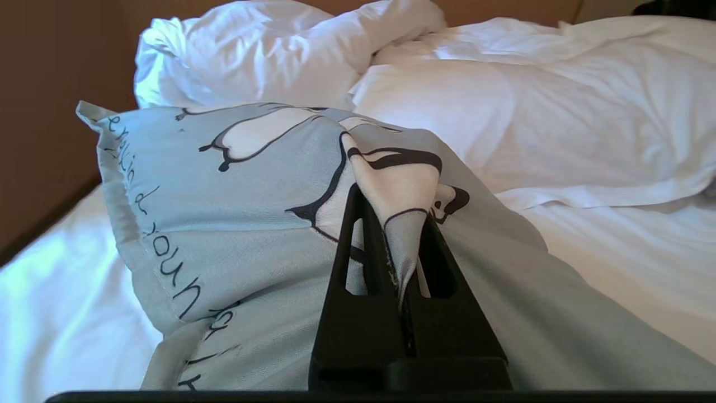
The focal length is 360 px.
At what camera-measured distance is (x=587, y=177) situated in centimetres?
59.7

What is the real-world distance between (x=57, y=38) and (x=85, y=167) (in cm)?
53.6

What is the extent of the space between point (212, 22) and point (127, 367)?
26.25 inches

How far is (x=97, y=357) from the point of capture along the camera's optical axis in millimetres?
338

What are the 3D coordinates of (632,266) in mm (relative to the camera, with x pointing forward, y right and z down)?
(484, 370, 85)

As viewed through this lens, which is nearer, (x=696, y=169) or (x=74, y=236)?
(x=74, y=236)

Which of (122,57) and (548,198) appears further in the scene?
(122,57)

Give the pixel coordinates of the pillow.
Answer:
(235, 212)

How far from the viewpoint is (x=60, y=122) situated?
1.48 m

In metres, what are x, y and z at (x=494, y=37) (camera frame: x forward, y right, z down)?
(1.115, 0.422, -0.518)

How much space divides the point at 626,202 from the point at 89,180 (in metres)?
1.99

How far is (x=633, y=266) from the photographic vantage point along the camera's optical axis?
19.05 inches

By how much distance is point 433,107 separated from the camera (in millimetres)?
593

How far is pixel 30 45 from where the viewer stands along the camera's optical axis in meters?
1.35

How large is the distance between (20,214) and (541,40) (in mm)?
1849

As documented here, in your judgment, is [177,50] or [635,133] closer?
[635,133]

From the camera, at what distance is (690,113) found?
0.60 metres

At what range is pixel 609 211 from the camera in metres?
0.59
